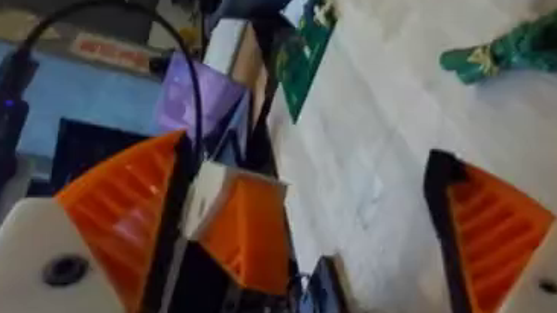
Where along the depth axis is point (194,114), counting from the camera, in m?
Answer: 1.754 metres.
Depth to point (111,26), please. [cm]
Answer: 544.3 centimetres.
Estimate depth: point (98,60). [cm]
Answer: 320.2 centimetres.
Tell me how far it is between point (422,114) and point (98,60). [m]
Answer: 3.031 metres.
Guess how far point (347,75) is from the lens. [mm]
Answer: 635 millimetres.
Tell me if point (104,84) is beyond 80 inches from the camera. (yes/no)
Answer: Yes.
